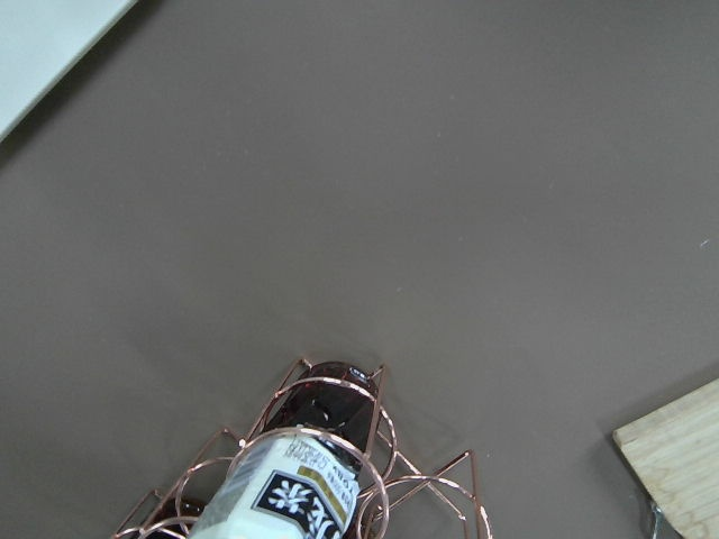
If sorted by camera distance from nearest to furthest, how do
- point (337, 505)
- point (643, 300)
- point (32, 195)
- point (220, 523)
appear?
point (220, 523) → point (337, 505) → point (643, 300) → point (32, 195)

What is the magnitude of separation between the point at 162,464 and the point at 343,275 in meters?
0.219

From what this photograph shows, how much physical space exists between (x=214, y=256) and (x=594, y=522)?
33.9 centimetres

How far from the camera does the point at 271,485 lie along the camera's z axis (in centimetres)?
22.5

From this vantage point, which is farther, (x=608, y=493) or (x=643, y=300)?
(x=608, y=493)

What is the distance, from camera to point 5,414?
416 mm

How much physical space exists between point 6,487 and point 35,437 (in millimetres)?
65

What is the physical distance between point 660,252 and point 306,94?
24.2 cm

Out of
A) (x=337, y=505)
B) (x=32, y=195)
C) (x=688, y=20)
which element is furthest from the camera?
(x=32, y=195)

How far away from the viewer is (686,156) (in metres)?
0.308

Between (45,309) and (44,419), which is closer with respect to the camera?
(45,309)

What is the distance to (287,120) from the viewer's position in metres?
0.327

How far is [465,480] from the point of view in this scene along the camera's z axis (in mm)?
386

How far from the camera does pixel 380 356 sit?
0.366m

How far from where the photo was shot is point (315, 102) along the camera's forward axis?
32.3 centimetres

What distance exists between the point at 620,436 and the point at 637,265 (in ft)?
0.384

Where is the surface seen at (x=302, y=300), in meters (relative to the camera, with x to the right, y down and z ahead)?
(-0.040, 0.023, 0.360)

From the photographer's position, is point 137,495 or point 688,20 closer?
point 688,20

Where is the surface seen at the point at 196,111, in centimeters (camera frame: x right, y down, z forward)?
(-10.5, -10.0, 33.2)

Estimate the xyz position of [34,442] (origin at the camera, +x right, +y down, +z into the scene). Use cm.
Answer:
(-26.6, 14.3, 42.1)

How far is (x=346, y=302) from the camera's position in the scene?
0.357 metres

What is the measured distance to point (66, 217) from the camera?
362mm

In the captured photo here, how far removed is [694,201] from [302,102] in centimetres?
24.7
